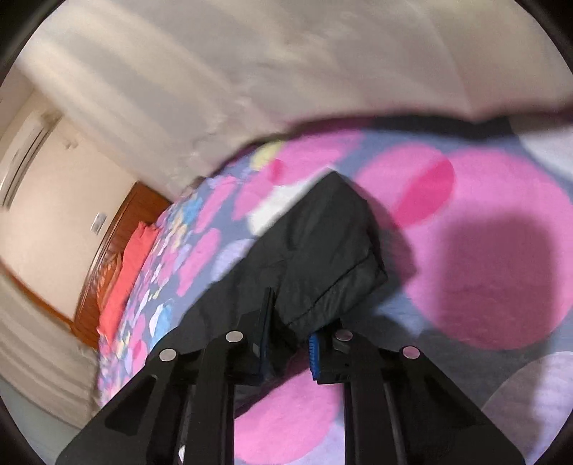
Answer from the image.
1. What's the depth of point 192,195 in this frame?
77 centimetres
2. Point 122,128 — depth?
47 centimetres
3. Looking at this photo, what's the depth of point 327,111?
17 centimetres
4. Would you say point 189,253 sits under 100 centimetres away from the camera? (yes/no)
yes
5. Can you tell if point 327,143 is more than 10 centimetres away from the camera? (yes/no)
yes
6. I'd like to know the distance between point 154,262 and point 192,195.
30 centimetres
